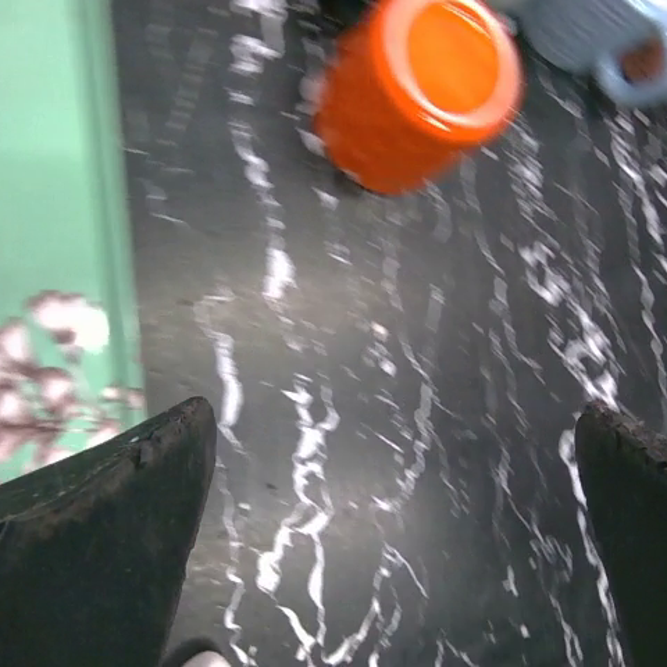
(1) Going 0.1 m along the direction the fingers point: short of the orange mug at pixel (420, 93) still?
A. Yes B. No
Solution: A.
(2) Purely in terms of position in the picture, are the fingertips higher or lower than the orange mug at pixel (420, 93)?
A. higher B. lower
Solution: B.
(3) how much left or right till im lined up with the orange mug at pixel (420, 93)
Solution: Right: 10 mm
